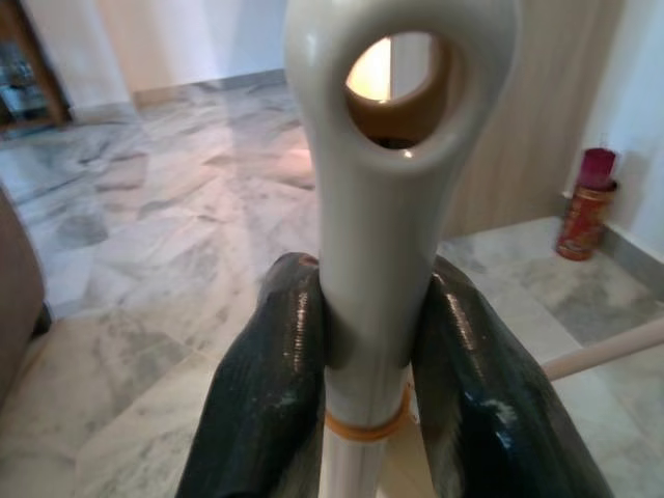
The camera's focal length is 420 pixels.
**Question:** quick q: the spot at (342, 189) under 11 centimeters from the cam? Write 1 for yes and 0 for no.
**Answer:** 1

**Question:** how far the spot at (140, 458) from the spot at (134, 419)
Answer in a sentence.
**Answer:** The direct distance between the spot at (140, 458) and the spot at (134, 419) works out to 9.0 centimeters.

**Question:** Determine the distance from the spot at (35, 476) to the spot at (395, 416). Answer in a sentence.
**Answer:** The segment joining the spot at (35, 476) and the spot at (395, 416) has a length of 105.8 centimeters.

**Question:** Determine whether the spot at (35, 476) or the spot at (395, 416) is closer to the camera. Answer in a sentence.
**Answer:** Of the spot at (395, 416) and the spot at (35, 476), the one nearer the lens is the spot at (395, 416).

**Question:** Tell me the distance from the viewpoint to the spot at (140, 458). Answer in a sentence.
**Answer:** From the viewpoint of this photo, the spot at (140, 458) is 86.0 centimeters away.

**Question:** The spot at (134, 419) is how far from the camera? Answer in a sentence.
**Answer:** Along the camera's viewing axis, the spot at (134, 419) is 91.8 centimeters out.

